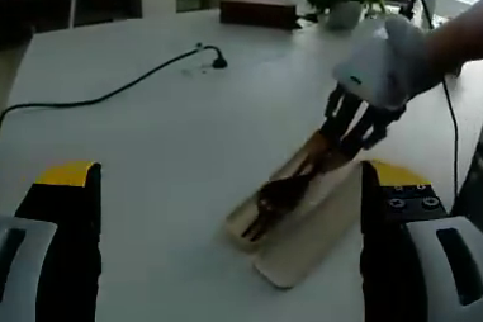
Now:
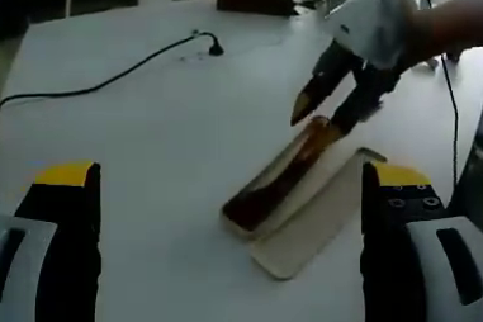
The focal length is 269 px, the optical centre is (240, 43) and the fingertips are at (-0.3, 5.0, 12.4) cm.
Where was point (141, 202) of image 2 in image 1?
[143, 212]
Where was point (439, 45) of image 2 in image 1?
[441, 65]
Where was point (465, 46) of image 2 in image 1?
[467, 60]
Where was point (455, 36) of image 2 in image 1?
[457, 55]
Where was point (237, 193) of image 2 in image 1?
[239, 206]
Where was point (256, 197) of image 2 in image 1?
[259, 209]
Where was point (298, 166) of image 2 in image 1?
[299, 180]
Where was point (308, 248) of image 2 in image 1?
[310, 258]
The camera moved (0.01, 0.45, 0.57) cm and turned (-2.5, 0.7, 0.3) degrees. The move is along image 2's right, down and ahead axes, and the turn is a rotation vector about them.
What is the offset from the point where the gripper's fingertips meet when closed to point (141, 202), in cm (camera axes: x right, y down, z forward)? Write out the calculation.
Same point in image 1: (143, 212)
Lens distortion: too large to triangulate
Depth by eye ≈ 26.6 cm
Right of the camera ≈ -11.9 cm
Down from the camera ≈ 19.1 cm
From the fingertips = (right, down, depth) - fingertips = (-11.9, 19.1, 26.6) - (-0.3, 5.0, 12.4) = (-11.6, 14.1, 14.2) cm
Between the fingers? no
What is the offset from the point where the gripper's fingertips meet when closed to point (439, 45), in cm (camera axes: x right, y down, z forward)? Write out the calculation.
Same point in image 1: (441, 65)
Lens distortion: too large to triangulate
Depth by eye ≈ 22.3 cm
Right of the camera ≈ 20.7 cm
Down from the camera ≈ 0.2 cm
From the fingertips = (right, down, depth) - fingertips = (20.7, 0.2, 22.3) - (-0.3, 5.0, 12.4) = (21.0, -4.8, 9.9) cm
Between the fingers? no
